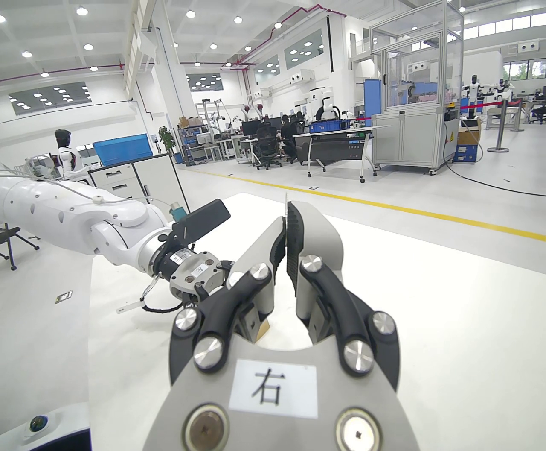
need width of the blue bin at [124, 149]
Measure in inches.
10.0 in
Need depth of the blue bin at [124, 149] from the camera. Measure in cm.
215.7 cm from the camera.
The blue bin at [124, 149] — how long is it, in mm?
I'd guess 540 mm.
